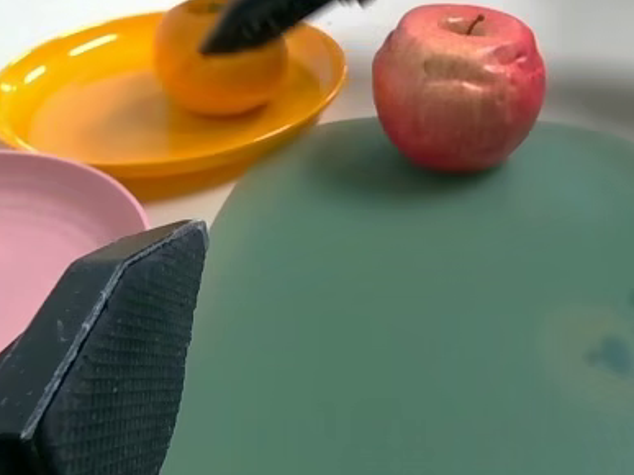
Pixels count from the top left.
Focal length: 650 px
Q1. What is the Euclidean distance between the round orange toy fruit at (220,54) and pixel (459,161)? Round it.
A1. 13 cm.

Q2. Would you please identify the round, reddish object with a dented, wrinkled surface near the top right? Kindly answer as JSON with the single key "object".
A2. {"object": "apple"}

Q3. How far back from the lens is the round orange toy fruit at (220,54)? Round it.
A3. 33 cm.

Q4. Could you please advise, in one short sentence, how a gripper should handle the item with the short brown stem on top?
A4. Grip it gently around its widest part, avoiding the stem and the dented areas near the top.

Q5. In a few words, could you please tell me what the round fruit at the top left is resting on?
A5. A shiny orange plate

